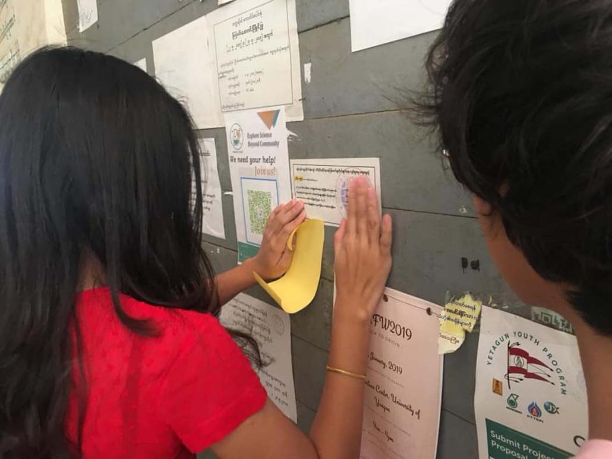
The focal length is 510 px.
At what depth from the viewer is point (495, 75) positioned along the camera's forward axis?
1.09 ft

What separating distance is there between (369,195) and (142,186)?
0.30 metres

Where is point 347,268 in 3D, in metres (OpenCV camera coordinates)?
(0.06, 0.06, 0.75)

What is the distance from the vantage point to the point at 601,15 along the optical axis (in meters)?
0.29

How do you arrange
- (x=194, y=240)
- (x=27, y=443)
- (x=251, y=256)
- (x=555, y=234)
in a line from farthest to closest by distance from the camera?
(x=251, y=256), (x=194, y=240), (x=27, y=443), (x=555, y=234)

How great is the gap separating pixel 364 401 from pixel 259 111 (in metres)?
0.52

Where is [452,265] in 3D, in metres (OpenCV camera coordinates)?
(0.18, 0.04, 0.64)

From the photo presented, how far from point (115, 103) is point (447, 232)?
42cm

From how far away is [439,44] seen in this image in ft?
1.33

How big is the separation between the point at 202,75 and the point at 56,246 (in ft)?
1.93

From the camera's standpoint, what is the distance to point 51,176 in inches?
22.2

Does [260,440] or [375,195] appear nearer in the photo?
[260,440]

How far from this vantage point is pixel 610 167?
29 centimetres

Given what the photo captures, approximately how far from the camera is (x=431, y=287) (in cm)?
67

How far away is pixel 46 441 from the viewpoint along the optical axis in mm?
566

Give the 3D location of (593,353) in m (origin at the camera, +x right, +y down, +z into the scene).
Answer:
(0.23, 0.10, 0.40)

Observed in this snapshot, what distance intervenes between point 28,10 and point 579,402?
80.8 inches

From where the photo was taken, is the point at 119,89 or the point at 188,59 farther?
the point at 188,59

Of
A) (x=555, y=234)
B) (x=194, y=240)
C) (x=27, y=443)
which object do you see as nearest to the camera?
(x=555, y=234)

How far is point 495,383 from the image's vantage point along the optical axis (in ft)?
2.05

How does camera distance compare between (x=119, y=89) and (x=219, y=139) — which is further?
(x=219, y=139)

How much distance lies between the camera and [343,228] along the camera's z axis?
0.76 meters

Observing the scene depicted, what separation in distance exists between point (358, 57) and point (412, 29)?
3.9 inches
